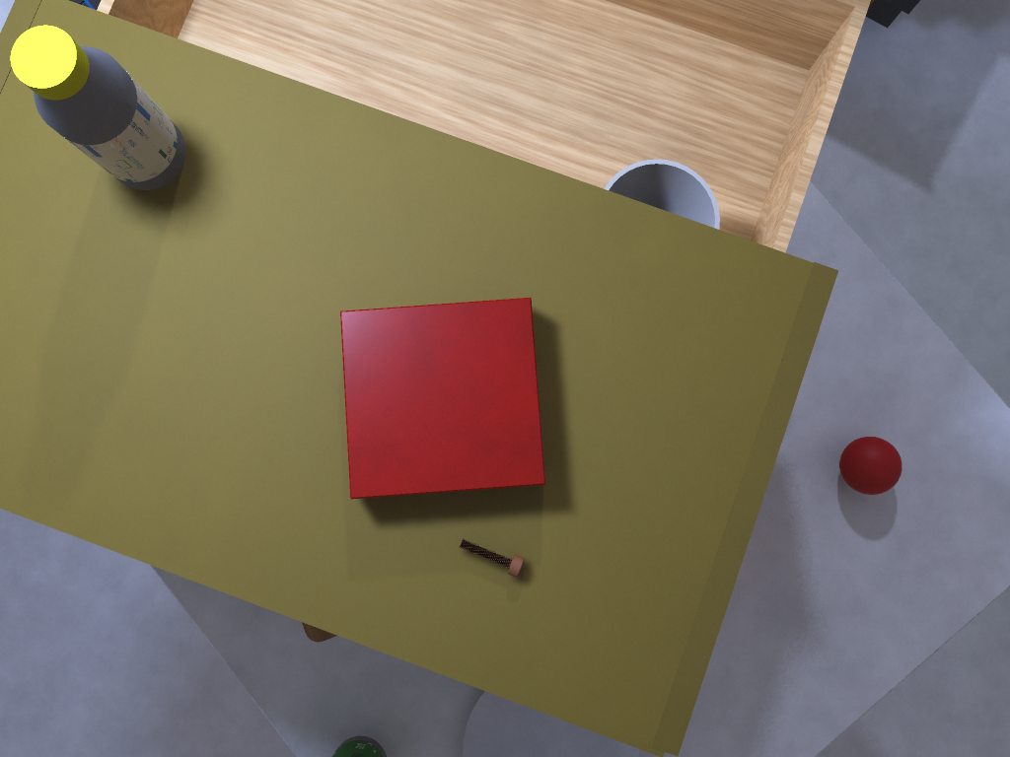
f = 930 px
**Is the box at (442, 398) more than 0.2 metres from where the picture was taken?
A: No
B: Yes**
B

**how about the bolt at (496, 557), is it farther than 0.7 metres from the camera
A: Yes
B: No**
B

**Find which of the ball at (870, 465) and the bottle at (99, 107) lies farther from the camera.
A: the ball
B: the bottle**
A

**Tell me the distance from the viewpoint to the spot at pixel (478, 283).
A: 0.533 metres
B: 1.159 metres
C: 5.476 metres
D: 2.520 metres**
A

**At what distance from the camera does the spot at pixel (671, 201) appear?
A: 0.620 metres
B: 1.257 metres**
A

